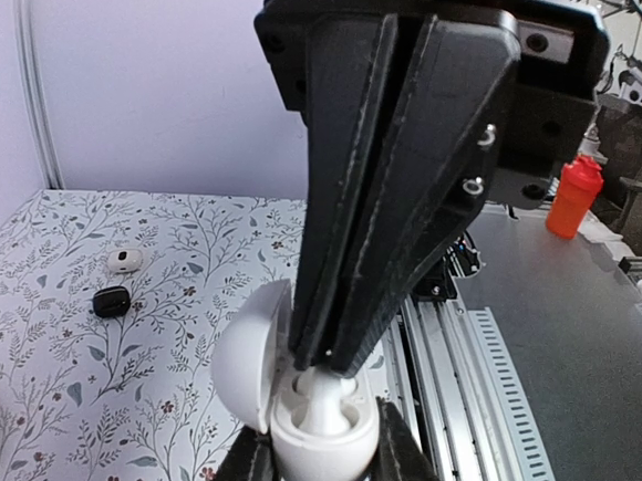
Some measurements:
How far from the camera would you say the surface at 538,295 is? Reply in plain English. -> Its depth is about 53.3 cm.
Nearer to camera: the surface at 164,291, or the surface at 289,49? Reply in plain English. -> I'd say the surface at 289,49.
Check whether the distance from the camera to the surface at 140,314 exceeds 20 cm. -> Yes
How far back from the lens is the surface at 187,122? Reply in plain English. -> It's roughly 65.8 cm from the lens.
